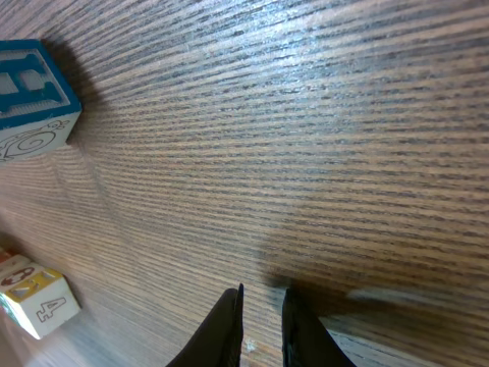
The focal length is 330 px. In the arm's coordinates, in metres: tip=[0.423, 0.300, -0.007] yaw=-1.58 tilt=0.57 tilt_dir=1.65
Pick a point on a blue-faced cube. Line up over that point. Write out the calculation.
Blue-faced cube: at (9, 103)
Where the gripper would land: (274, 290)
Offset right in the image ≈ -0.085 m
Offset up in the image ≈ 0.049 m
Image right, in the arm's axes = (cos(yaw), sin(yaw)) = (cos(-1.58), sin(-1.58)) = (-0.009, -1.000)
Image up, in the arm's axes = (-sin(yaw), cos(yaw)) = (1.000, -0.009)
Move = offset right × image right + offset up × image up = -0.085 × (-0.009, -1.000) + 0.049 × (1.000, -0.009) = (0.050, 0.085) m
Target = tip + move = (0.423, 0.300) + (0.050, 0.085) = (0.473, 0.385) m
Length of the move = √(0.050² + 0.085²) = 0.099 m
Lined up before the move (within 0.02 m)? 0.099 ≥ 0.02, so no
